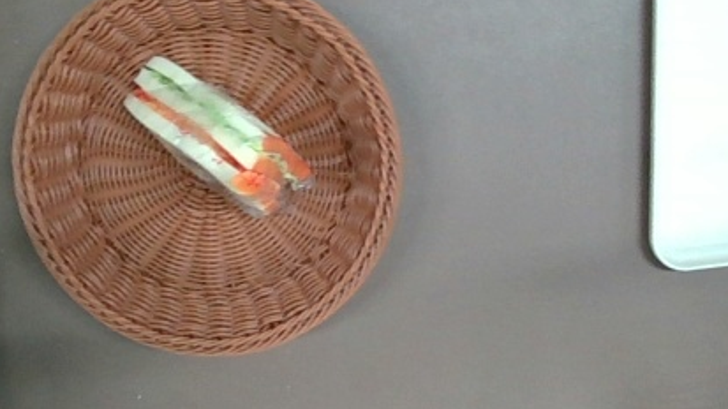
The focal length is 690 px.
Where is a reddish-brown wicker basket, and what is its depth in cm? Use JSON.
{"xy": [189, 274], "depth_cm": 57.8}
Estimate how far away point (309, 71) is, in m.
0.543
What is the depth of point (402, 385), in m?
0.626
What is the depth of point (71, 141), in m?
0.543
